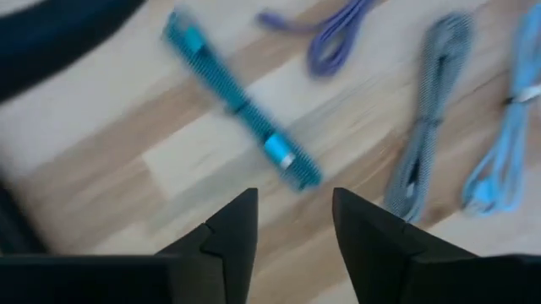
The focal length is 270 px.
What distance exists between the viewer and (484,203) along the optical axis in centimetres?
21.5

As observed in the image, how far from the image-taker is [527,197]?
220mm

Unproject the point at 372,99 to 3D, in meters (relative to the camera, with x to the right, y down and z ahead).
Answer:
(0.080, -0.044, 0.217)

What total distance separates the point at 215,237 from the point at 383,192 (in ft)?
0.609

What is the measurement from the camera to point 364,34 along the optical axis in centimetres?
21.5

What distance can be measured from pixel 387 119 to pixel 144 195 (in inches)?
8.07

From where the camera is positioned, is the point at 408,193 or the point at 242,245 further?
the point at 408,193

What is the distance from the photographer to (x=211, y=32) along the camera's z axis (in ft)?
0.707

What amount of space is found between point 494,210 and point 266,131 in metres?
0.193

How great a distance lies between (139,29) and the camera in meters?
0.215

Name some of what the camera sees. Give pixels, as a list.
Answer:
- teal cable [241,107]

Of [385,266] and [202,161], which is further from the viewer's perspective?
[202,161]

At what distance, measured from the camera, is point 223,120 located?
8.58 inches

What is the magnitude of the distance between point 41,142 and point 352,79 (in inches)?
10.05

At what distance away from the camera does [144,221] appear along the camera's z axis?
22.2 cm

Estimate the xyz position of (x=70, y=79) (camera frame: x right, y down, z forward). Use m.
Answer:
(-0.162, -0.060, 0.217)

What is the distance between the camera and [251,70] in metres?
0.217

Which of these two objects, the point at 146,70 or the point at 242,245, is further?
the point at 146,70
